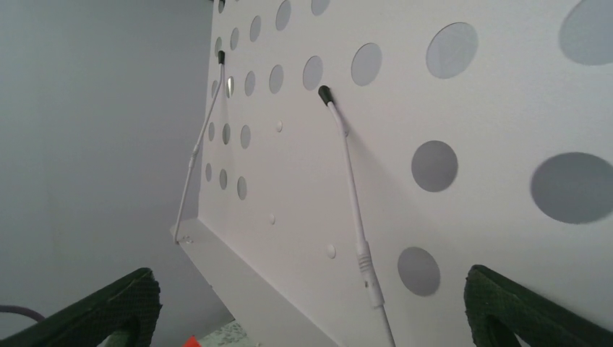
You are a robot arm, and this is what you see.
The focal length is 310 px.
depth from camera for the spot at (x=213, y=217) 31.4 centimeters.
30 centimeters — is the spot at (x=23, y=123) closer than that to the camera? Reply YES or NO. NO.
I need the actual distance from the spot at (x=427, y=261) to the spot at (x=89, y=147), not the on-screen one. 77.1 centimeters.
Determine whether the spot at (x=427, y=261) or the spot at (x=50, y=131) is closer to the camera. The spot at (x=427, y=261).
What depth would a depth sensor at the camera report for the spot at (x=144, y=19)? 72.8 centimeters.
